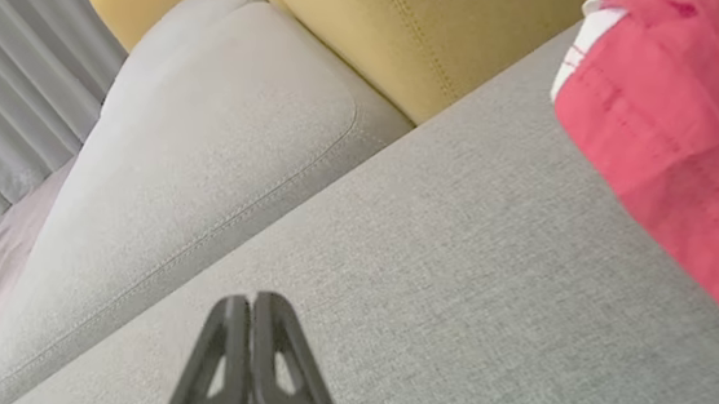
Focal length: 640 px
> Of the point at 662,88 and the point at 638,265, which lies nearer to the camera?
The point at 662,88.
> Of the point at 554,316 and the point at 177,261, which lies nearer to the camera?
The point at 554,316.
> Of the point at 477,97 and the point at 173,262, which lies nearer to the camera?
The point at 477,97.
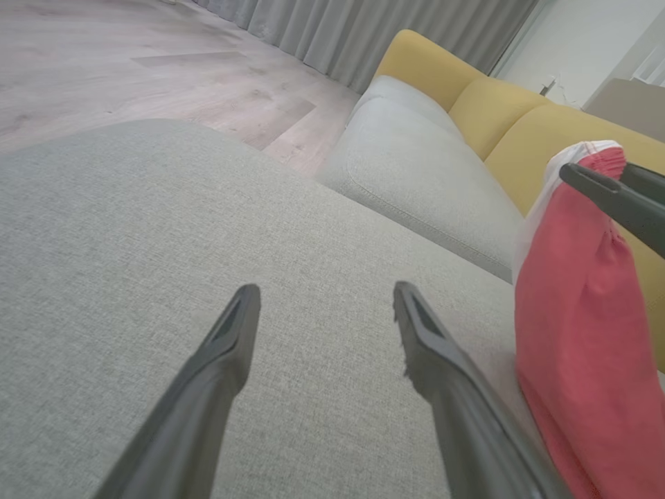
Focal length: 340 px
> Of the grey sofa seat at 420,160 and the point at 306,93, which lies nearer to the camera?
The grey sofa seat at 420,160.
> Of the point at 245,459 and the garment at 578,324, which lies nearer to the camera?
The point at 245,459.
> Of the point at 379,370 and the point at 643,114, which lies nearer to the camera?
The point at 379,370.
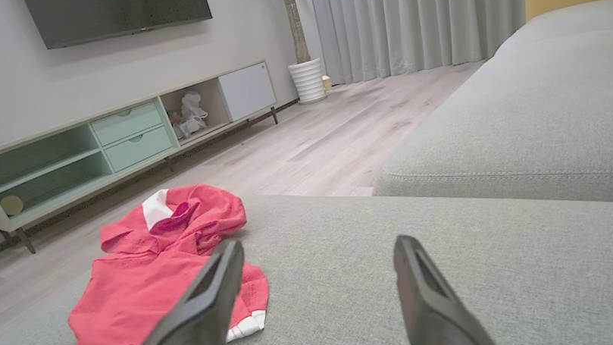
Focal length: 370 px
> Of the TV cabinet at 116,136 and the point at 284,32, which lies nearer to the camera?
The TV cabinet at 116,136.
> Of the point at 311,1 and the garment at 147,281, which lies nearer to the camera?
The garment at 147,281.
> Of the point at 407,159 and the point at 572,233, which lies nearer to the camera?
The point at 572,233.
